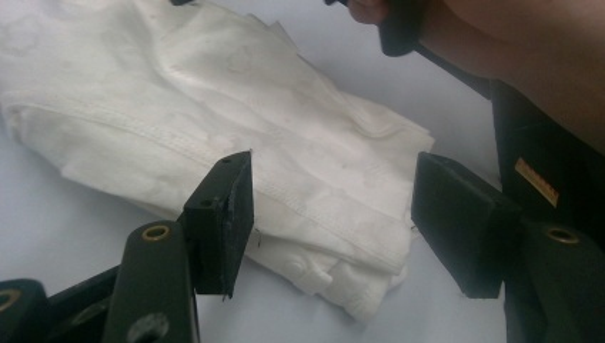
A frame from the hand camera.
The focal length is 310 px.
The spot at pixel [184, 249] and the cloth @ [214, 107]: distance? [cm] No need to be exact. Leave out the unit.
11
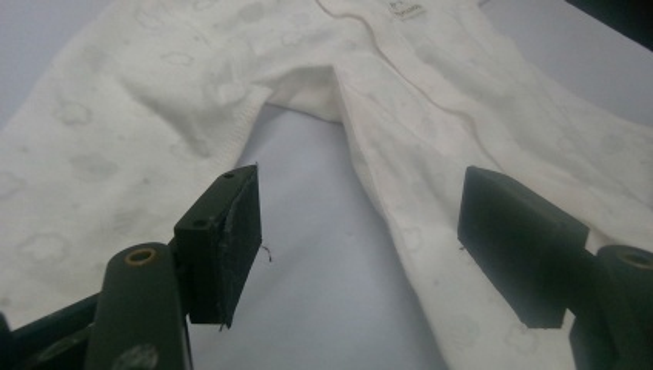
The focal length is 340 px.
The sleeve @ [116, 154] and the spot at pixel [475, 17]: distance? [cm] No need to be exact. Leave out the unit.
30
